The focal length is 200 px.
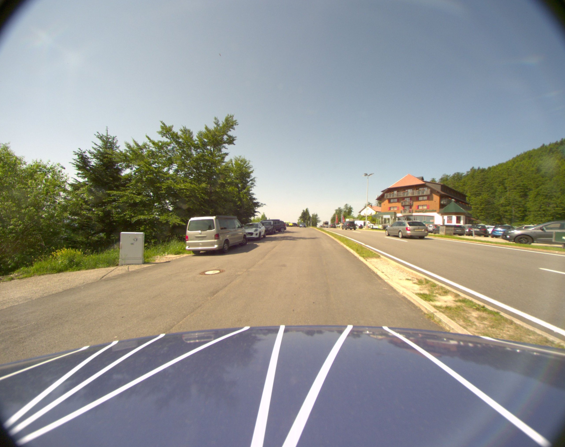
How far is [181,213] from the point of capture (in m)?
13.6

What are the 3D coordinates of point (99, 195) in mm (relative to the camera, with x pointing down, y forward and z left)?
(-1639, 11968, 10904)

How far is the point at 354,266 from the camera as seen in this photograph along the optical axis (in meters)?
7.24

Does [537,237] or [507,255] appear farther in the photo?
[537,237]

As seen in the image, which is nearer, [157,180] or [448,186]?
[157,180]

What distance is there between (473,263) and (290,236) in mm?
13862

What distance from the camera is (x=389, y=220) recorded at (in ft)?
239

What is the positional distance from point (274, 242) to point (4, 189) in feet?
43.7

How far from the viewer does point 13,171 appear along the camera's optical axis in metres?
9.29

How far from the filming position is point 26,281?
6.57 metres

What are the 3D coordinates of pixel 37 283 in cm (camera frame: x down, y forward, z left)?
(190, 638, 784)

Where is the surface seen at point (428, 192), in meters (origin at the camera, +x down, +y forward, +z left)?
(-9.75, 63.09, -46.21)

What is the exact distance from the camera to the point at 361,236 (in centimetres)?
1911

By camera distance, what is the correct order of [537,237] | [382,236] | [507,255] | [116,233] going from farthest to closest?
[382,236], [116,233], [537,237], [507,255]

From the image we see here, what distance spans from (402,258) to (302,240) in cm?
877

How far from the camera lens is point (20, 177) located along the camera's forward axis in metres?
10.4

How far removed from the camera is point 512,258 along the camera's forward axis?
8062 mm

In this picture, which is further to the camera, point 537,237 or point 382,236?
point 382,236

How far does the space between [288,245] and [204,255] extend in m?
5.33

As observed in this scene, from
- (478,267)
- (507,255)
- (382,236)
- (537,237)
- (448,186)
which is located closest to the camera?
(478,267)

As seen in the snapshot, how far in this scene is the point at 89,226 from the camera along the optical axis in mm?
11932

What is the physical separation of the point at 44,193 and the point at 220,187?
28.9 ft

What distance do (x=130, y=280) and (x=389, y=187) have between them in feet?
265
